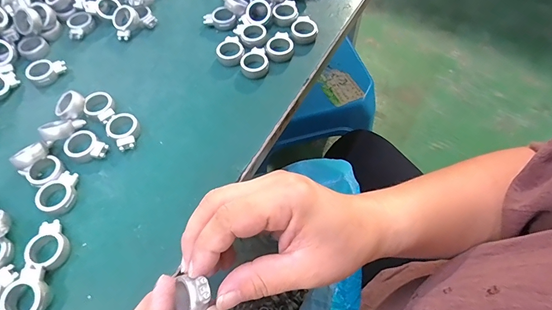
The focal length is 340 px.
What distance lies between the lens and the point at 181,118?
0.301 metres

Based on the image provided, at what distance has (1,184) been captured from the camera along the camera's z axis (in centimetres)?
27.0

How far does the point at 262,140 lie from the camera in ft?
0.948

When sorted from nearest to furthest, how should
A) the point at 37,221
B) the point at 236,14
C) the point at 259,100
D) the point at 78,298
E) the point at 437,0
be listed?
the point at 78,298 → the point at 37,221 → the point at 259,100 → the point at 236,14 → the point at 437,0

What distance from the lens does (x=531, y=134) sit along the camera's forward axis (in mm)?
1174

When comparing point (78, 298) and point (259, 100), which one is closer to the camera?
point (78, 298)

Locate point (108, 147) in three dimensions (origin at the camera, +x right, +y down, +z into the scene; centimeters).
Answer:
(-13.7, -0.6, 28.2)

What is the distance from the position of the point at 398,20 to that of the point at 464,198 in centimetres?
133.0

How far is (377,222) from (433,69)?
121.7 cm

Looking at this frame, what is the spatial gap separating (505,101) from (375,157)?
946 mm

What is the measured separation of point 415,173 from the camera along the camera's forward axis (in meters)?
0.538

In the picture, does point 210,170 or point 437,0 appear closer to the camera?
point 210,170

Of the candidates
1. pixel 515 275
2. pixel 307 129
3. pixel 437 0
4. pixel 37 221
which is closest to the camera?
pixel 515 275

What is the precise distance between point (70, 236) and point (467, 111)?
4.158 ft

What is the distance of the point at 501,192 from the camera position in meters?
0.267

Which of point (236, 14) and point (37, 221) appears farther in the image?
point (236, 14)

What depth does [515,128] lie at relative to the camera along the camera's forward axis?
117.8cm

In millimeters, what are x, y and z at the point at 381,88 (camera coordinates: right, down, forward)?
(374, -234, 1226)

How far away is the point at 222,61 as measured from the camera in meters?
0.327

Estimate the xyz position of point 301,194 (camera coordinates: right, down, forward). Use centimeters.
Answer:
(1.4, 2.2, 18.8)

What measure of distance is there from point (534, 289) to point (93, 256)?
0.887ft

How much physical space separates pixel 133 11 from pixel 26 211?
0.209 meters

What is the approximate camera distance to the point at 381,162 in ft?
1.773
